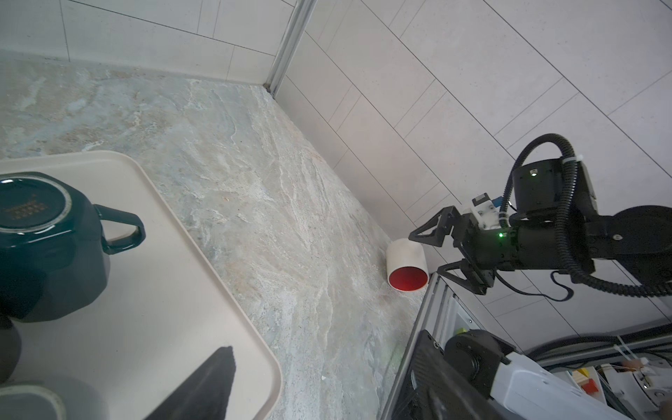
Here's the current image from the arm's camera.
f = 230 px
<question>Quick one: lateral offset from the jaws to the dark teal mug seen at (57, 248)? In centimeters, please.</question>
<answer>left: 19.2 centimeters</answer>
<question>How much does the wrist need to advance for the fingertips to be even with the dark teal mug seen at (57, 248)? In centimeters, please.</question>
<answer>7.8 centimeters</answer>
